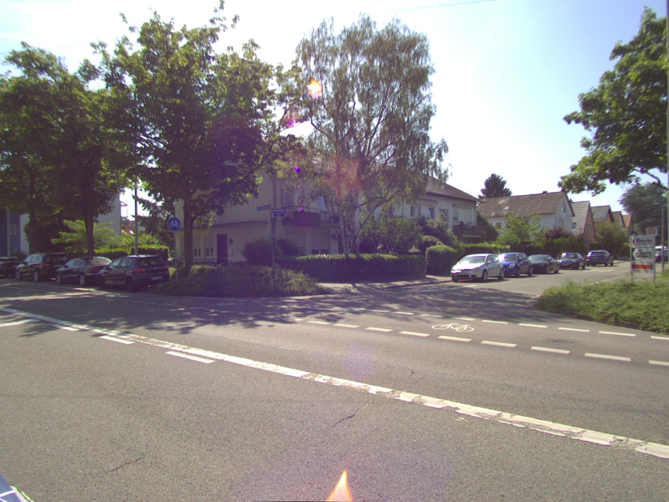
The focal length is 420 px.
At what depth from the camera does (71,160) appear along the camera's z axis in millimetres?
20703

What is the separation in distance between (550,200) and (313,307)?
64.2m

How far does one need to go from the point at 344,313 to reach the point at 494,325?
11.1 feet

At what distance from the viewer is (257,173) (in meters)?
22.2

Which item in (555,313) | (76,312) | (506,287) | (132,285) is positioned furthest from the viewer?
(506,287)

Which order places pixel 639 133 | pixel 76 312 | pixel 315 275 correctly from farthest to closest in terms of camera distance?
pixel 315 275 → pixel 639 133 → pixel 76 312

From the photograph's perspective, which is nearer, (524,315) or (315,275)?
(524,315)

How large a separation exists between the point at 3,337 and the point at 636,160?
20.1 m

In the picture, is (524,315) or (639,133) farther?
(639,133)

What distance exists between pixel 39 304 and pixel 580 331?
13.9 m

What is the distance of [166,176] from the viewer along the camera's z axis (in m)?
16.2

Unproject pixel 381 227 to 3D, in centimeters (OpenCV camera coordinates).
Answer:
(284, -138, 2586)

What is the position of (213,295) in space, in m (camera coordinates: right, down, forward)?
(-4.48, 1.62, 15.12)

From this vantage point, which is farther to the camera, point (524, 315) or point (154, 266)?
point (154, 266)

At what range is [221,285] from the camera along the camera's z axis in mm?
15554

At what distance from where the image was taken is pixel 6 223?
42279mm

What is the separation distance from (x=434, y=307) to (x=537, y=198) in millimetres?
64175

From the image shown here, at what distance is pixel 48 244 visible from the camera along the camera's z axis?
3574 cm

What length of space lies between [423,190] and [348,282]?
20.4 ft

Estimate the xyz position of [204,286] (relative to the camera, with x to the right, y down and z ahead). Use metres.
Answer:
(-5.01, 1.33, 15.72)

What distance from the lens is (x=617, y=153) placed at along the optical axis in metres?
16.1

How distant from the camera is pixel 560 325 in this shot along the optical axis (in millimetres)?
8702

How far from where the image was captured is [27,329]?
7.83 metres
